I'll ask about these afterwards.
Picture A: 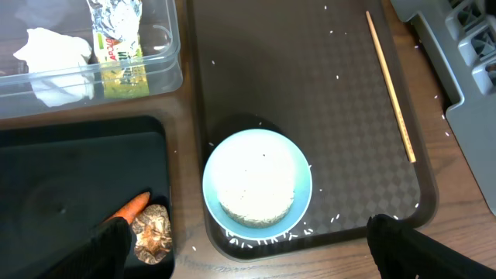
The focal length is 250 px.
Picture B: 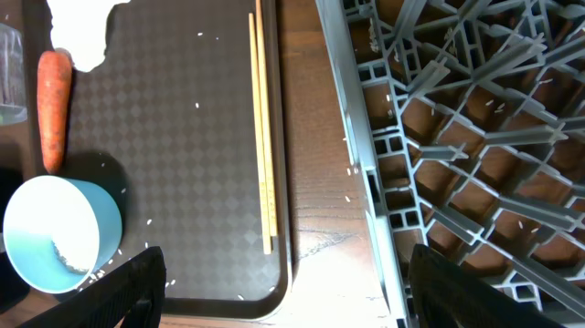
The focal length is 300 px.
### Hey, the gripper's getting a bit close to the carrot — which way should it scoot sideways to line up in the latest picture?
left

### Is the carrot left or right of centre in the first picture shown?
left

